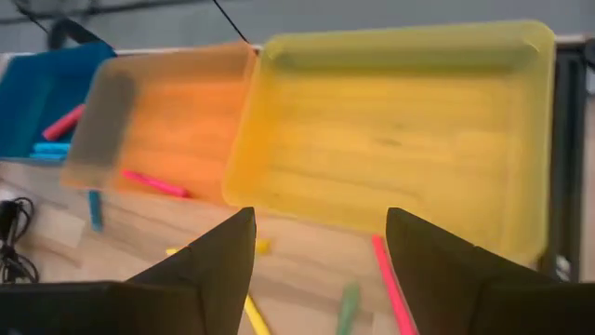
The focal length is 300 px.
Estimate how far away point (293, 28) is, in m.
1.432
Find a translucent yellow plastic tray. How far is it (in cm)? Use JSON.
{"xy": [397, 116], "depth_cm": 32.0}
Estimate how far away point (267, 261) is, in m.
0.326
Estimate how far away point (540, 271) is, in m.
0.236
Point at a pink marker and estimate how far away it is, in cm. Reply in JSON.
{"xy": [165, 187], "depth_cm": 39.8}
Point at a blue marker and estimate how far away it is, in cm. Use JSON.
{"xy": [98, 222], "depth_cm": 43.1}
